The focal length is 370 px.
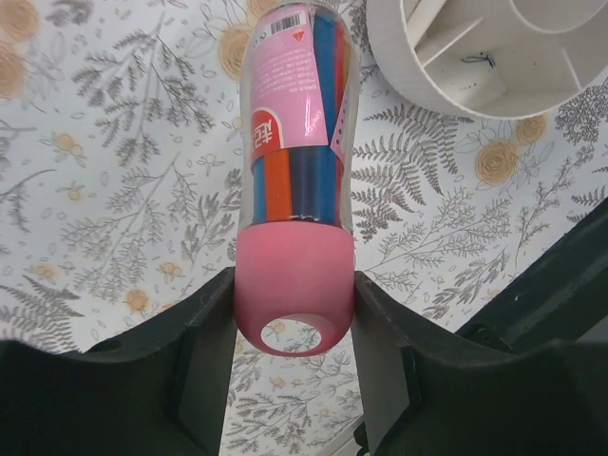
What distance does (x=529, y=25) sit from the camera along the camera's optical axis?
0.608ft

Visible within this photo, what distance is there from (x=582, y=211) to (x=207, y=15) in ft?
1.26

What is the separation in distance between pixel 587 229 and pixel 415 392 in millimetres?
408

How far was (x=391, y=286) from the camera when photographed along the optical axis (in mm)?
366

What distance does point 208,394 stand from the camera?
9.7 cm

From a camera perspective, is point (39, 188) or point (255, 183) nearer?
point (255, 183)

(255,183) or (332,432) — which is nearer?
(255,183)

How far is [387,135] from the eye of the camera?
31.6 cm

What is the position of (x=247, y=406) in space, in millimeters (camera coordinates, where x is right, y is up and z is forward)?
(-53, -187, 397)

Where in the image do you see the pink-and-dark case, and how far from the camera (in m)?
[294, 142], 0.126 m

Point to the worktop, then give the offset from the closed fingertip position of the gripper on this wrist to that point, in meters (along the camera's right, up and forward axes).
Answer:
(114, 189), offset (-0.150, 0.053, 0.158)

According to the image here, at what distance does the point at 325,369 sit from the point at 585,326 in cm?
29.6

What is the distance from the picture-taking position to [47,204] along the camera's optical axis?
0.30 metres

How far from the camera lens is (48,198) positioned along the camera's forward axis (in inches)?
11.97

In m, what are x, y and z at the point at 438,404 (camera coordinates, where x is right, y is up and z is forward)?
(0.022, -0.027, 0.057)

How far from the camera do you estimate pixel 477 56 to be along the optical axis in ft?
0.91

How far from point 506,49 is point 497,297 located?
9.54 inches

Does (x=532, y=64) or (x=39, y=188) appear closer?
(x=532, y=64)

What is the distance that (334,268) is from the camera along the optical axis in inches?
4.75
